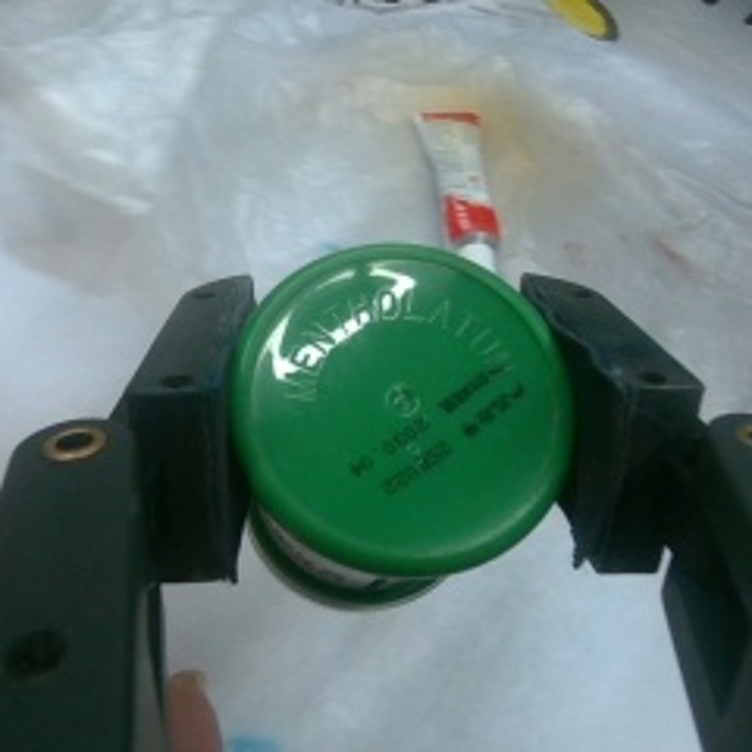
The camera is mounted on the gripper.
**Question:** Relative to the camera, what is the 3D location of the green-lidded jar? Give three values in inches along the axes x right, y down, z forward.
**Answer:** (0.2, 0.1, 2.7)

**Question:** What is the position of the tube in inches, measured from the camera along the axes x right, y down, z forward?
**Answer:** (1.9, -4.7, 12.9)

